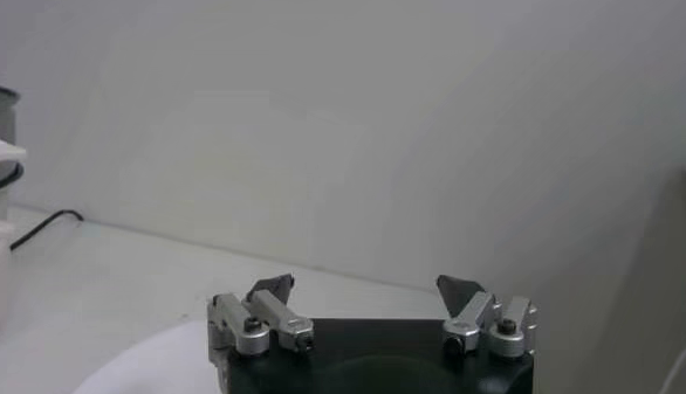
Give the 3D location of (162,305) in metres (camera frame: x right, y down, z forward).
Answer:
(-0.217, 0.130, 0.462)

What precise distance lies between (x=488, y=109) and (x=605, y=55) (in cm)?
16.5

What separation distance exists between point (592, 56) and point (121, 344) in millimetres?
664

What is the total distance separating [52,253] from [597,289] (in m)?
0.796

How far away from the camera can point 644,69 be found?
1.644 ft

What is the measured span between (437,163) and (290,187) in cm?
22.4

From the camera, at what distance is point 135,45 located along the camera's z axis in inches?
22.83

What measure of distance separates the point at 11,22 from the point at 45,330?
50.6cm

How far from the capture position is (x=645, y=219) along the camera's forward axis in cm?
54.8

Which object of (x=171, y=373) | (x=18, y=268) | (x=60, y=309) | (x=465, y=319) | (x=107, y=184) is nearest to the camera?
(x=465, y=319)

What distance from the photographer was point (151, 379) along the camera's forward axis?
1.083ft

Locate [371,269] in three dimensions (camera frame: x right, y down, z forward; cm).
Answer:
(4.6, 11.5, 60.8)

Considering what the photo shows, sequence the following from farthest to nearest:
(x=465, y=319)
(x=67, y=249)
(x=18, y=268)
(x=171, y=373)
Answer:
(x=67, y=249), (x=18, y=268), (x=171, y=373), (x=465, y=319)

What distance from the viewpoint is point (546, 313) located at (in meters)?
0.597

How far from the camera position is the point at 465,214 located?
573 millimetres

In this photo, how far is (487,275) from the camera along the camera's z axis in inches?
23.36

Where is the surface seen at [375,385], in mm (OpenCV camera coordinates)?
(11, 61, 125)

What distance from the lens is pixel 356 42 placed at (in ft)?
1.755

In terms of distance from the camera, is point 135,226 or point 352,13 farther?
point 135,226

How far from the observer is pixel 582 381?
24.51 inches

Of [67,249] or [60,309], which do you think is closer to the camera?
[60,309]

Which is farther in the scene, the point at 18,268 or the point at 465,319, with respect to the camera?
the point at 18,268

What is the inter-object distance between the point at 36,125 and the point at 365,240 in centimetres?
56.7
